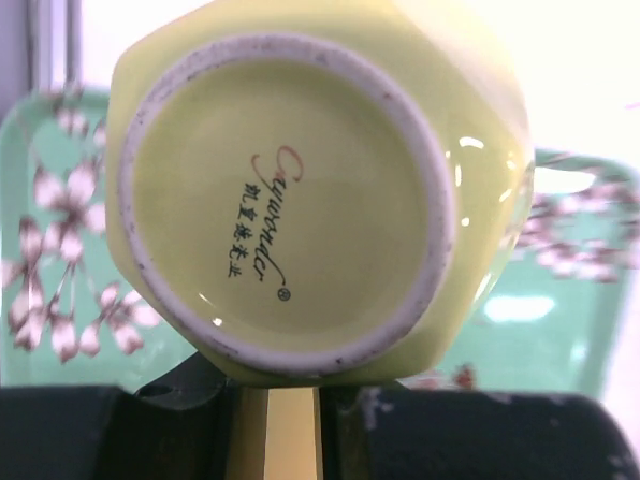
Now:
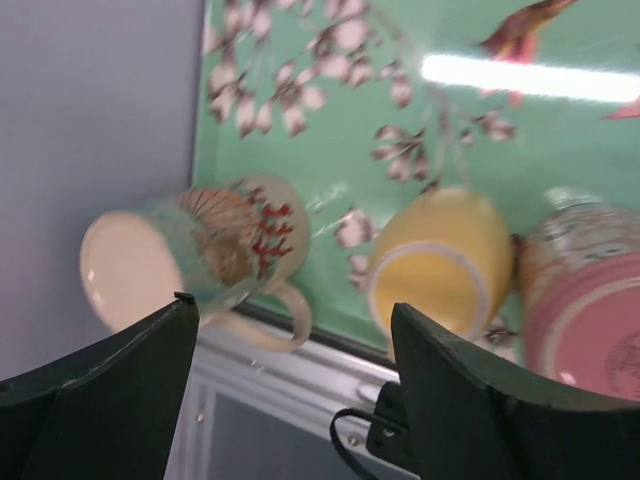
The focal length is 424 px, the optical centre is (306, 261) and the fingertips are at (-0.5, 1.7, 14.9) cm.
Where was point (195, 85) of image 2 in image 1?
out of view
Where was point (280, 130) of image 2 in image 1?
[113, 349]
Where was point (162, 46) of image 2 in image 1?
out of view
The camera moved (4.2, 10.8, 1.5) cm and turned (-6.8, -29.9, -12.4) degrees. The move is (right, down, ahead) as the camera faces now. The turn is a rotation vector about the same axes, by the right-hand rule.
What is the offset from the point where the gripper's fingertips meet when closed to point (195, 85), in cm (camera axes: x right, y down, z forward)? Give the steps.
In image 1: out of view, so can't triangulate
Estimated depth ≈ 32.0 cm
Right of the camera = (x − centre x) × depth / focal length = (195 − 306) × 32.0 / 424 = -8.4 cm
Down from the camera = (y − centre y) × depth / focal length = (85 − 261) × 32.0 / 424 = -13.3 cm
From the fingertips = (right, down, depth) − fingertips = (-8.4, -13.3, 32.0) − (-0.5, 1.7, 14.9) = (-7.9, -15.0, 17.1) cm
Between the fingers? no
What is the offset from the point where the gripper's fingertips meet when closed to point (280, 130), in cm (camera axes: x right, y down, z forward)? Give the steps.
In image 1: (113, 349)
Lens distortion: small
Corrected for the turn = (113, 349) rotated by (6.8, 29.9, 12.4) degrees = (338, 275)
Parallax in y = 275 − 130 = 145 px
Pixels from centre = 275 − 261 = 14 px
Depth = (focal length × move down − pixels from centre × move ahead) / parallax = (424 × 10.8 − 14 × 1.5) / 145 = (4579.2 − 21) / 145 = 4558.2 / 145 = 31.4 cm
Right of the camera = (x − centre x) × depth / focal length = (280 − 306) × 31.4 / 424 = -1.9 cm
Down from the camera = (y − centre y) × depth / focal length = (130 − 261) × 31.4 / 424 = -9.7 cm
From the fingertips = (right, down, depth) − fingertips = (-1.9, -9.7, 31.4) − (-0.5, 1.7, 14.9) = (-1.4, -11.4, 16.5) cm
Between the fingers? no
